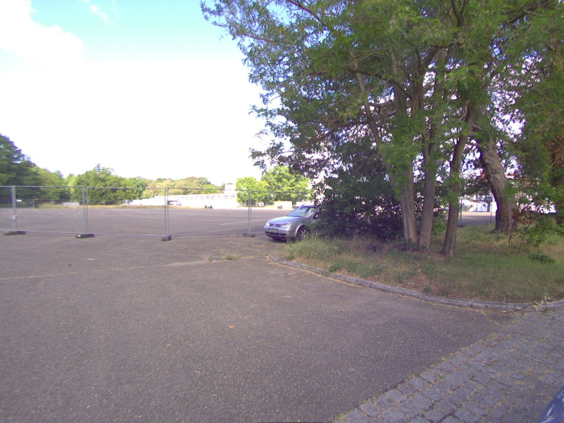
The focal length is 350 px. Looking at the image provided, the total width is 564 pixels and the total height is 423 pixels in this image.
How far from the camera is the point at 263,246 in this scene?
476 inches

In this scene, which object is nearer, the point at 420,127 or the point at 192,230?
the point at 420,127

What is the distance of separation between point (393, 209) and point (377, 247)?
1.99 m

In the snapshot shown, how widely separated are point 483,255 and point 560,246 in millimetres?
3870

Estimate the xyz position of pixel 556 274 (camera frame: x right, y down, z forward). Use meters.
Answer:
(5.37, 1.18, 6.63)

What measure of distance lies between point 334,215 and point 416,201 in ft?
8.29

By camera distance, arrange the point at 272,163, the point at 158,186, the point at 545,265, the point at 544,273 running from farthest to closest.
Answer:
the point at 158,186 > the point at 272,163 > the point at 545,265 > the point at 544,273

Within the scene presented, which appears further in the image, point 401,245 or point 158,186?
point 158,186

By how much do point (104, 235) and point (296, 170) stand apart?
8.95m

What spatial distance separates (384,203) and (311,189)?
223 cm

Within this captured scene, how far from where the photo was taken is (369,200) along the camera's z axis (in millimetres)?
10022

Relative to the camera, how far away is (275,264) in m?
8.66

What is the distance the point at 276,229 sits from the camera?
509 inches

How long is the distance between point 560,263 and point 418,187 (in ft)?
11.8

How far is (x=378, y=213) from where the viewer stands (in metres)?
10.0

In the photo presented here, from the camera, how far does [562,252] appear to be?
32.6ft

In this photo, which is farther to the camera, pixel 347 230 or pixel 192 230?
pixel 192 230

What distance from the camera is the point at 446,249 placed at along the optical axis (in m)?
9.05

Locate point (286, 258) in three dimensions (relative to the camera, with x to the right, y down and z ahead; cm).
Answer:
(12, 116, 896)

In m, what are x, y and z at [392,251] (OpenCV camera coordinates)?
(2.77, 0.96, 8.68)

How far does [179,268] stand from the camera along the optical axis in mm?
8155

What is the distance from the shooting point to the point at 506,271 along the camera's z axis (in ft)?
22.4

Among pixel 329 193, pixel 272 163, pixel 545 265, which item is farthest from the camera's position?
pixel 272 163
